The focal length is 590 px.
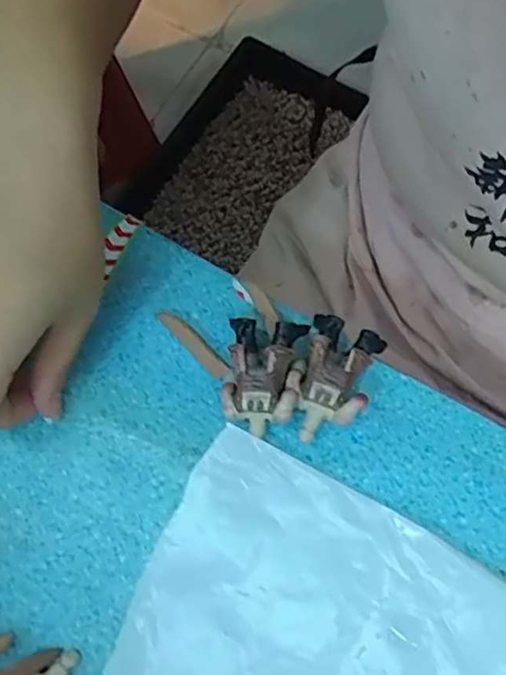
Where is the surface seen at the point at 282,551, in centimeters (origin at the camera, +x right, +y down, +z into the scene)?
(1.4, 9.8, 26.6)

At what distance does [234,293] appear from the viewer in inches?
12.05

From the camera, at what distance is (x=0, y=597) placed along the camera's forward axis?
0.261 metres

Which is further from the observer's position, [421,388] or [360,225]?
[360,225]

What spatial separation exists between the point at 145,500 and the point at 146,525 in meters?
0.011

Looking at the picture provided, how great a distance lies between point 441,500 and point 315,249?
220mm

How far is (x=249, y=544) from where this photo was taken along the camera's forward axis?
0.266m

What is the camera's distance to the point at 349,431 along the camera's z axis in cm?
28.1

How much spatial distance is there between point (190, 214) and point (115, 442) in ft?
2.798

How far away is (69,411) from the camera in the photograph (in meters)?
0.286

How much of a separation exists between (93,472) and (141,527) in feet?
0.114

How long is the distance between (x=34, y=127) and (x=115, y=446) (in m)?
0.143

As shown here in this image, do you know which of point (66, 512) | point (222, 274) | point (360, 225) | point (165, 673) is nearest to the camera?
point (165, 673)

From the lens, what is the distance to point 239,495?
0.271 metres

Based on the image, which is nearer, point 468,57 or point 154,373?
point 468,57

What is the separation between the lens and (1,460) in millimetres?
281

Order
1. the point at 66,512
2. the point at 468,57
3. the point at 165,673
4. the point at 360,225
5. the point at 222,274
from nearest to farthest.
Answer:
the point at 468,57
the point at 165,673
the point at 66,512
the point at 222,274
the point at 360,225

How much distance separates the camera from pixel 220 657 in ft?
0.819

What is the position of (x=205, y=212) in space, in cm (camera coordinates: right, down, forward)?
(-8.5, -22.2, 109.3)

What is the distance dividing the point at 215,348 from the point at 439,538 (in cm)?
13.7

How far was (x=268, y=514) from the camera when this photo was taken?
270mm

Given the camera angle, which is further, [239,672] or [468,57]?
[239,672]

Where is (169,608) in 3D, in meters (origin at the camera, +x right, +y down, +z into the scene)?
(-0.037, 0.121, 0.256)
